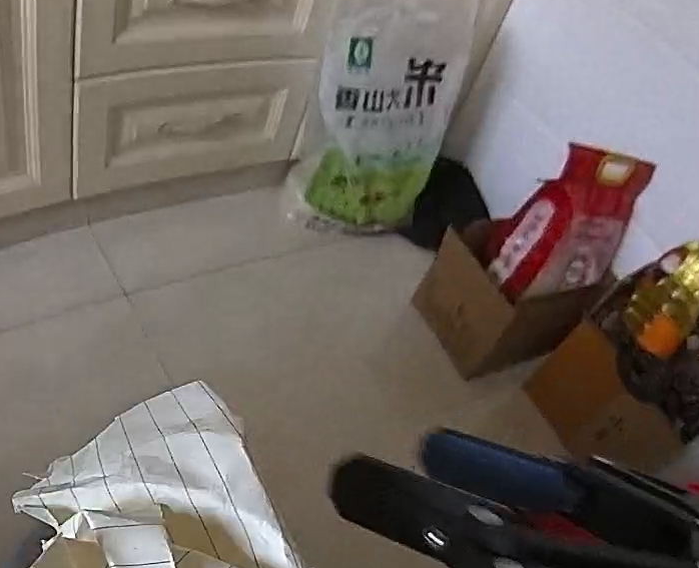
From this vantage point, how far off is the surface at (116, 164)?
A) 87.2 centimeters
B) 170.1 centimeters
A)
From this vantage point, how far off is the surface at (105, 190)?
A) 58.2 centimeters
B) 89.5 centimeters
B)
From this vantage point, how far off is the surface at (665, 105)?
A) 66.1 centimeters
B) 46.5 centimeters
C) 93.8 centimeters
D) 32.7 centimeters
C)
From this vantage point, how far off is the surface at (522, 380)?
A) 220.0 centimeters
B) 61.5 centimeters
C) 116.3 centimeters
C)
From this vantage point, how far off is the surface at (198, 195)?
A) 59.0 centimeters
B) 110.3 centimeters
B)
